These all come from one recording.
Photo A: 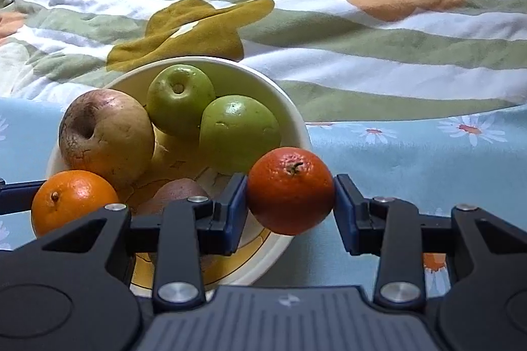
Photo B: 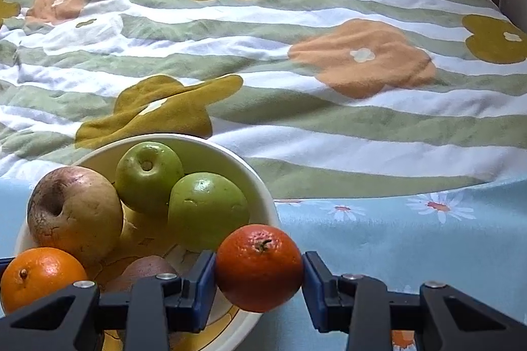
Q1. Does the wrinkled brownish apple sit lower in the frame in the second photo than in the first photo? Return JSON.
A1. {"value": "yes"}

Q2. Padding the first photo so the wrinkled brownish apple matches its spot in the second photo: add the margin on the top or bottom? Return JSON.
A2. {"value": "top"}

